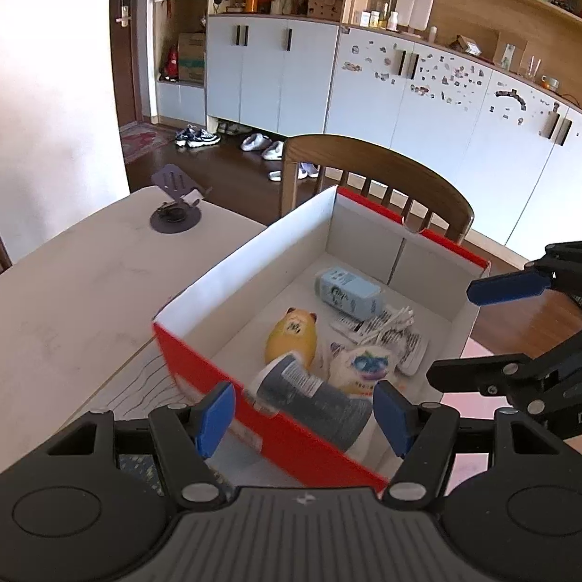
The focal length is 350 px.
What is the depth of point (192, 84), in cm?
211.7
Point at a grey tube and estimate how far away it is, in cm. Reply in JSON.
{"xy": [312, 399], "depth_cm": 26.4}
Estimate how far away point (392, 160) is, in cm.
67.5
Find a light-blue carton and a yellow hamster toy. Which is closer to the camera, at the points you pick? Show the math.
Light-blue carton: at (345, 292), depth ~ 37.9 cm
Yellow hamster toy: at (291, 336), depth ~ 32.3 cm
Depths: 32.3 < 37.9
Closer: yellow hamster toy
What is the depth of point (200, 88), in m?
2.11
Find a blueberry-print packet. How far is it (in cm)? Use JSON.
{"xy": [366, 366], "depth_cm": 31.0}
